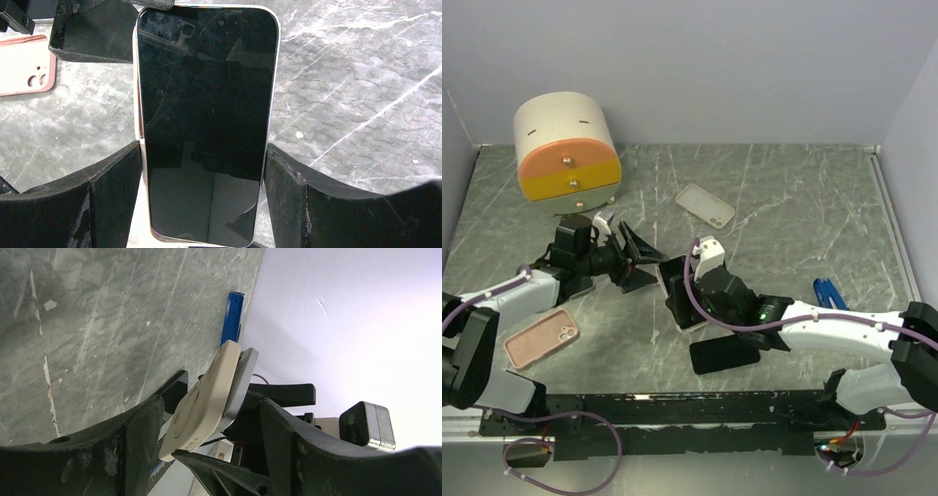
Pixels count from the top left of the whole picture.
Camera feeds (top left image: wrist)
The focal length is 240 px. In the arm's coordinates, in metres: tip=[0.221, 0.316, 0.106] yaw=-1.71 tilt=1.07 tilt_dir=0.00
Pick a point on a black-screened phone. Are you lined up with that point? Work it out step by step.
Black-screened phone: pixel (207, 120)
Where the gripper would land if lowered straight down: (204, 148)
Error right in the image: about 0.010 m
Error up in the image: about 0.013 m
Image right, in the arm's axes = (cos(yaw), sin(yaw)) = (cos(-1.71), sin(-1.71)) = (-0.139, -0.990)
Image up, in the arm's axes = (-sin(yaw), cos(yaw)) = (0.990, -0.139)
Move = error right * image right + error up * image up = 0.010 * (-0.139, -0.990) + 0.013 * (0.990, -0.139) = (0.011, -0.012) m
Target = tip + move = (0.221, 0.316) + (0.011, -0.012) = (0.232, 0.304) m
Length of the move = sqrt(0.011^2 + (-0.012)^2) = 0.016 m
Lined up (within 0.02 m)? 0.016 < 0.02, so yes
